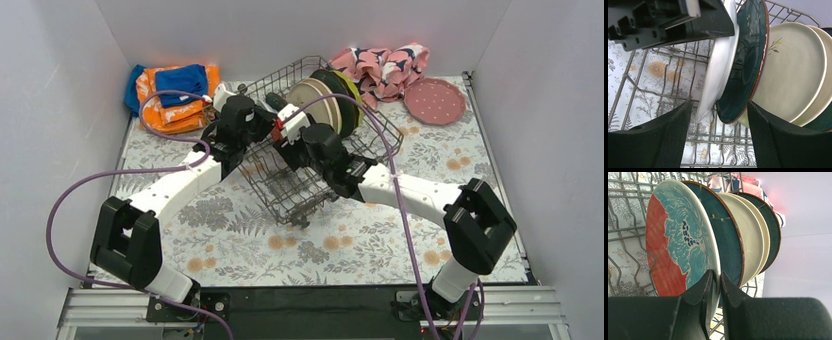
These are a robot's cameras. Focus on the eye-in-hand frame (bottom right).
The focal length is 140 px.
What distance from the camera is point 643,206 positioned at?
10.94 inches

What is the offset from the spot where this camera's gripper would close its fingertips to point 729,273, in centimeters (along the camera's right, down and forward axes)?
(1.9, 0.4, 4.4)

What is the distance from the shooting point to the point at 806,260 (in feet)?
2.253

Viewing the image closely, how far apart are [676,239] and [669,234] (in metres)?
0.021

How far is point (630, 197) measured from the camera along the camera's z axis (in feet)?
0.834

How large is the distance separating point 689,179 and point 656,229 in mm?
209

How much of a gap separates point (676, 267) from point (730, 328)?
0.612ft

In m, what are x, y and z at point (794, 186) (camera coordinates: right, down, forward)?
(0.255, -0.233, 0.449)

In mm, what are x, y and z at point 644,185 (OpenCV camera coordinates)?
(-148, -147, 277)

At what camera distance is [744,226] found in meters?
0.258

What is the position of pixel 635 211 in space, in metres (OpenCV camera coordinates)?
(-0.161, -0.091, 0.268)

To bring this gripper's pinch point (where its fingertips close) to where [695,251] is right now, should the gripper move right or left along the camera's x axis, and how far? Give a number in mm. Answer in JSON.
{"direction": "left", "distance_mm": 28}

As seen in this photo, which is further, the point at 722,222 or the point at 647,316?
the point at 722,222

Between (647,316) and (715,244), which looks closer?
(647,316)

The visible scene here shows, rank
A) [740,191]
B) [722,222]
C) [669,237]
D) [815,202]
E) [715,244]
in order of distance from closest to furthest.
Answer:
[715,244] → [722,222] → [669,237] → [740,191] → [815,202]

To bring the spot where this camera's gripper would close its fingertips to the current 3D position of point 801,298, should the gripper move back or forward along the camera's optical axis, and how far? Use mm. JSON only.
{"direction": "back", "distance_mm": 116}

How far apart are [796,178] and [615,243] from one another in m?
0.508

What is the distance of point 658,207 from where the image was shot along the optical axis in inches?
8.43

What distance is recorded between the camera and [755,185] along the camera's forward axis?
0.456 m

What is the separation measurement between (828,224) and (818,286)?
27.9 centimetres

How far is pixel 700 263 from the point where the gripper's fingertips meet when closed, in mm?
39

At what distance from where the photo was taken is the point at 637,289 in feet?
0.874

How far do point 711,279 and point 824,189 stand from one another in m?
0.525

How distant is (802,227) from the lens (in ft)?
2.177

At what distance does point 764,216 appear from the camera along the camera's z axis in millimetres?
296

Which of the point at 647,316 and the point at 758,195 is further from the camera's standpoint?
the point at 758,195

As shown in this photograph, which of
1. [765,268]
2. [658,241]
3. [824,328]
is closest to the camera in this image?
[824,328]
